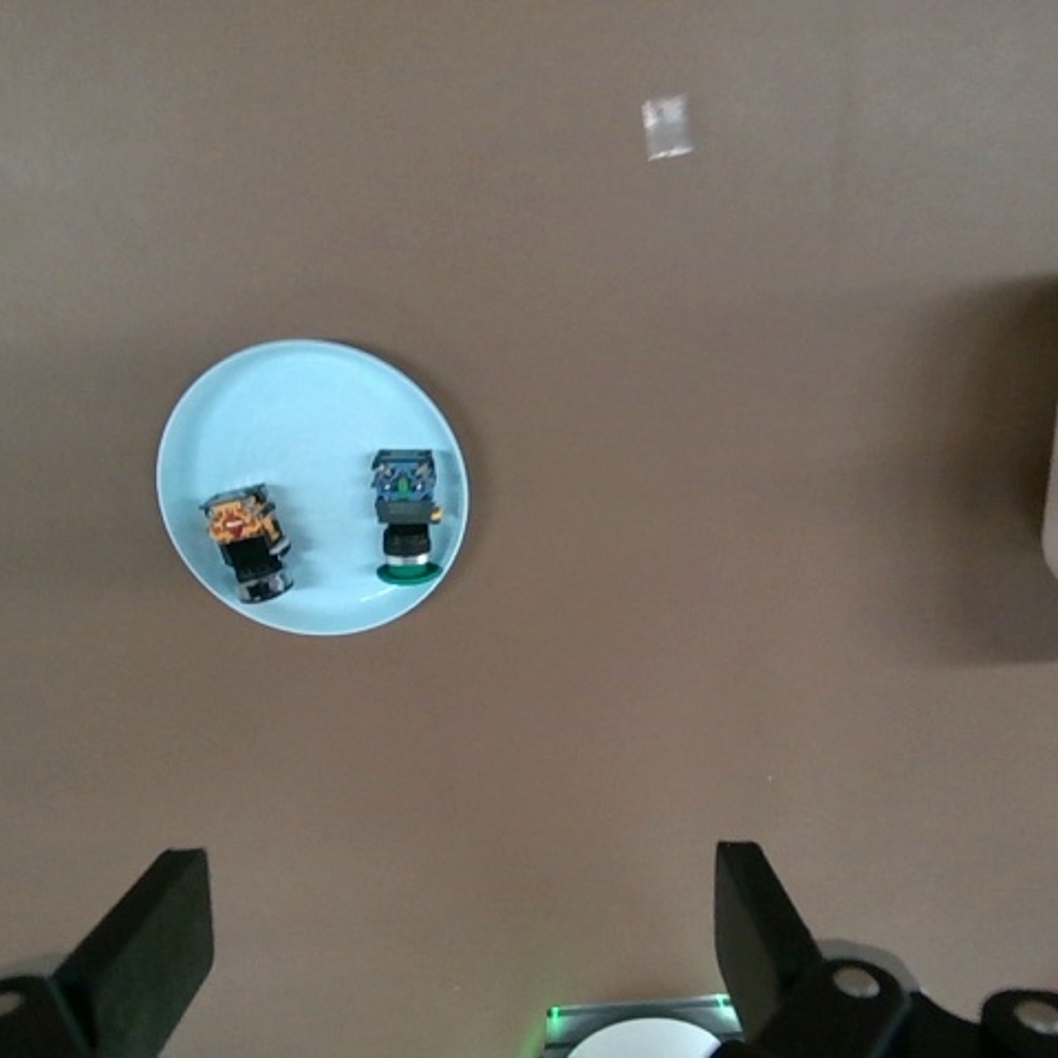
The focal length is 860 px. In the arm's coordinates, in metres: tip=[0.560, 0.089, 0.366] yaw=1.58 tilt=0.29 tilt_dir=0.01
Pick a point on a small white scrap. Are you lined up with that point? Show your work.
Small white scrap: at (666, 124)
Spot straight below the gripper: (502, 411)
Gap right in the picture ≈ 0.093 m
Gap up in the picture ≈ 0.155 m
Picture right, in the arm's axes = (cos(yaw), sin(yaw)) = (cos(1.58), sin(1.58)) = (-0.009, 1.000)
Picture up, in the arm's axes = (-sin(yaw), cos(yaw)) = (-1.000, -0.009)
Move = gap right × picture right + gap up × picture up = 0.093 × (-0.009, 1.000) + 0.155 × (-1.000, -0.009) = (-0.156, 0.092) m
Target = tip + move = (0.560, 0.089) + (-0.156, 0.092) = (0.404, 0.181) m
Length of the move = √((-0.156)² + 0.092²) = 0.181 m
Lined up (within 0.02 m)? 0.181 ≥ 0.02, so no
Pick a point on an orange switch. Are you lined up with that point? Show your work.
Orange switch: at (245, 541)
Spot straight below the gripper: (502, 411)
Gap right in the picture ≈ -0.155 m
Gap up in the picture ≈ -0.068 m
Picture right, in the arm's axes = (cos(yaw), sin(yaw)) = (cos(1.58), sin(1.58)) = (-0.009, 1.000)
Picture up, in the arm's axes = (-sin(yaw), cos(yaw)) = (-1.000, -0.009)
Move = gap right × picture right + gap up × picture up = -0.155 × (-0.009, 1.000) + (-0.068) × (-1.000, -0.009) = (0.069, -0.154) m
Target = tip + move = (0.560, 0.089) + (0.069, -0.154) = (0.629, -0.065) m
Length of the move = √(0.069² + (-0.154)²) = 0.169 m
Lined up (within 0.02 m)? 0.169 ≥ 0.02, so no
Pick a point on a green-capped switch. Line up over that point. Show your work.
Green-capped switch: at (402, 512)
Spot straight below the gripper: (502, 411)
Gap right in the picture ≈ -0.059 m
Gap up in the picture ≈ -0.051 m
Picture right, in the arm's axes = (cos(yaw), sin(yaw)) = (cos(1.58), sin(1.58)) = (-0.009, 1.000)
Picture up, in the arm's axes = (-sin(yaw), cos(yaw)) = (-1.000, -0.009)
Move = gap right × picture right + gap up × picture up = -0.059 × (-0.009, 1.000) + (-0.051) × (-1.000, -0.009) = (0.052, -0.059) m
Target = tip + move = (0.560, 0.089) + (0.052, -0.059) = (0.612, 0.030) m
Length of the move = √(0.052² + (-0.059)²) = 0.079 m
Lined up already (within 0.02 m)? 0.079 ≥ 0.02, so no
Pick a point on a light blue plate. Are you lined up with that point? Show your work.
Light blue plate: at (307, 408)
Spot straight below the gripper: (502, 411)
Gap right in the picture ≈ -0.116 m
Gap up in the picture ≈ 0.005 m
Picture right, in the arm's axes = (cos(yaw), sin(yaw)) = (cos(1.58), sin(1.58)) = (-0.009, 1.000)
Picture up, in the arm's axes = (-sin(yaw), cos(yaw)) = (-1.000, -0.009)
Move = gap right × picture right + gap up × picture up = -0.116 × (-0.009, 1.000) + 0.005 × (-1.000, -0.009) = (-0.004, -0.116) m
Target = tip + move = (0.560, 0.089) + (-0.004, -0.116) = (0.556, -0.027) m
Length of the move = √((-0.004)² + (-0.116)²) = 0.116 m
Lined up (within 0.02 m)? 0.116 ≥ 0.02, so no
